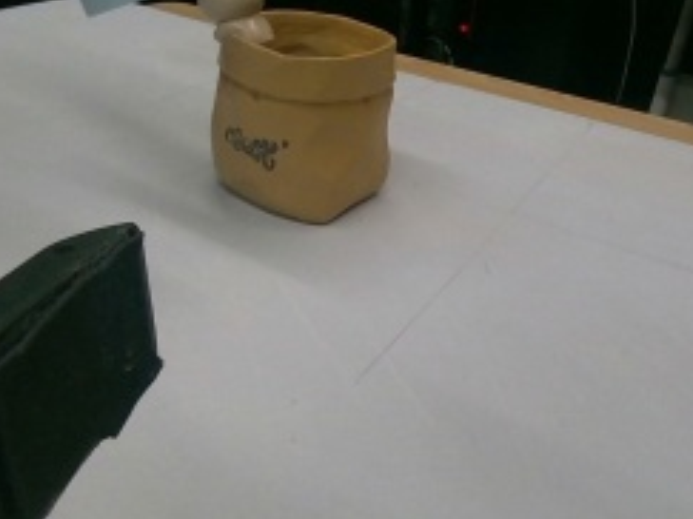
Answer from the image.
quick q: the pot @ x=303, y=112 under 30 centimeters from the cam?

Yes

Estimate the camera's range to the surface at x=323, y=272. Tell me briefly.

The distance from the camera to the surface at x=323, y=272 is 25.5 centimeters.

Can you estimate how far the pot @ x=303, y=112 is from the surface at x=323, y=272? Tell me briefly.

The distance from the surface at x=323, y=272 to the pot @ x=303, y=112 is 6.5 centimeters.

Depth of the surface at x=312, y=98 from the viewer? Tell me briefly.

In this image, the depth of the surface at x=312, y=98 is roughly 24.8 centimeters.

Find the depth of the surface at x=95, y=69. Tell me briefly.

The distance from the camera to the surface at x=95, y=69 is 44.4 centimeters.

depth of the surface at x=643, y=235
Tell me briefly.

The z-distance from the camera to the surface at x=643, y=235 is 28.5 centimeters.

